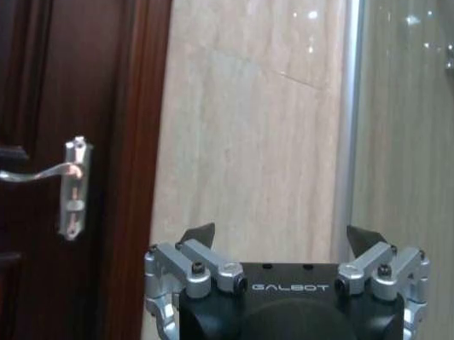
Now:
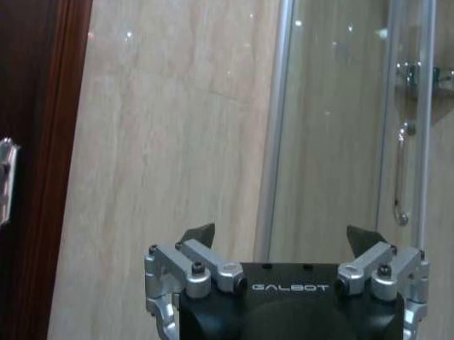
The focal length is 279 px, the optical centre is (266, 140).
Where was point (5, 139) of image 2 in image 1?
[77, 137]
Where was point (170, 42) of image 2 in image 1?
[248, 21]
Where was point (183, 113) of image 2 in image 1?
[263, 101]
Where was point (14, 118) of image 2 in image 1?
[86, 112]
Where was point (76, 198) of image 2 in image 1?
[160, 201]
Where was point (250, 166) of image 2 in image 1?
[325, 158]
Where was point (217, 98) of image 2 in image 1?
[294, 84]
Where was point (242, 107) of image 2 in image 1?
[317, 94]
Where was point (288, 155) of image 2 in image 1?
[366, 144]
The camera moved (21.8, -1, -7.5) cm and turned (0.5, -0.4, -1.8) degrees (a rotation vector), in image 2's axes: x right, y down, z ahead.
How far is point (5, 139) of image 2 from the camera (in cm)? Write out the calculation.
Match in image 1: (77, 137)
Lens distortion: small
Corrected for the turn = (77, 137) rotated by (-0.5, 0.4, 1.8) degrees = (80, 134)
Parallax in x = 80 - 5 = 75 px
Pixels from centre = 80 - 266 = -186 px
Depth = (focal length * move right - pixels from centre * move ahead) / parallax = (279 * 21.8 - (-186) * (-7.5)) / 75 = (6082.2 - 1395) / 75 = 4687.2 / 75 = 62.5 cm
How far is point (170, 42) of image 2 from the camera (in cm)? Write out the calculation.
Match in image 1: (248, 21)
Lens distortion: small, but non-square pixels can throw off triangulation
Depth ≈ 71.5 cm
